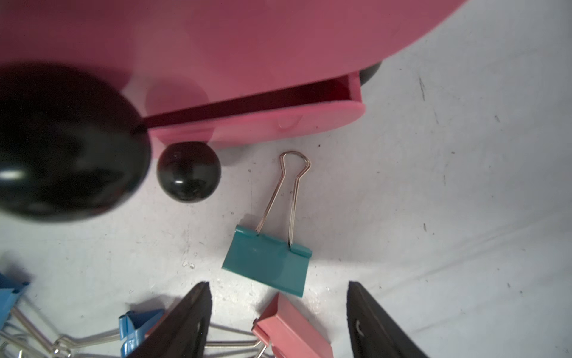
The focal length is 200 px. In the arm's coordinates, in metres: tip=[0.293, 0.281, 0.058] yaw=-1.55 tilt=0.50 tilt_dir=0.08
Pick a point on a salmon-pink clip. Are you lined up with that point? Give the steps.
Salmon-pink clip: pixel (291, 328)
Going straight down, the gripper lands at: (281, 271)
Error right in the image ≈ 0.006 m
Error up in the image ≈ -0.030 m
Image right, in the arm's axes = (cos(yaw), sin(yaw)) = (cos(-1.55), sin(-1.55)) = (0.021, -1.000)
Image up, in the arm's axes = (-sin(yaw), cos(yaw)) = (1.000, 0.021)
Move = error right × image right + error up × image up = 0.006 × (0.021, -1.000) + (-0.030) × (1.000, 0.021) = (-0.030, -0.007) m
Target = tip + move = (0.293, 0.281) + (-0.030, -0.007) = (0.263, 0.274) m
Distance to move = √((-0.030)² + (-0.007)²) = 0.031 m
Lined up (within 0.02 m)? 0.031 ≥ 0.02, so no
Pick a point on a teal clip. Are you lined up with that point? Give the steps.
Teal clip: pixel (268, 263)
Going straight down, the gripper lands at: (281, 271)
Error right in the image ≈ -0.008 m
Error up in the image ≈ 0.004 m
Image right, in the arm's axes = (cos(yaw), sin(yaw)) = (cos(-1.55), sin(-1.55)) = (0.021, -1.000)
Image up, in the arm's axes = (-sin(yaw), cos(yaw)) = (1.000, 0.021)
Move = error right × image right + error up × image up = -0.008 × (0.021, -1.000) + 0.004 × (1.000, 0.021) = (0.004, 0.008) m
Target = tip + move = (0.293, 0.281) + (0.004, 0.008) = (0.297, 0.289) m
Distance to move = √(0.004² + 0.008²) = 0.009 m
Lined up (within 0.02 m)? 0.009 < 0.02, so yes
